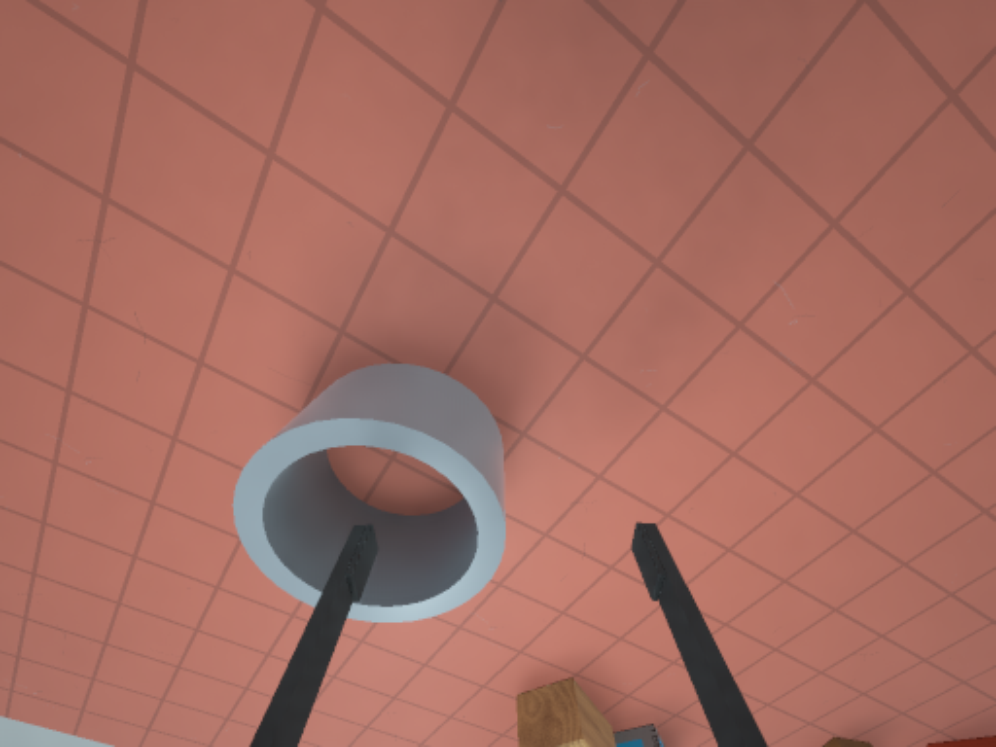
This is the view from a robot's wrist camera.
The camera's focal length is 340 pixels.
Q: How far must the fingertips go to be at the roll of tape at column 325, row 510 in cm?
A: Approximately 9.0 cm.
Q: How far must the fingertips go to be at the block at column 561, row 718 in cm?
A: Approximately 19.7 cm.
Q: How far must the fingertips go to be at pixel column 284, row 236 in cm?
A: Approximately 13.6 cm.
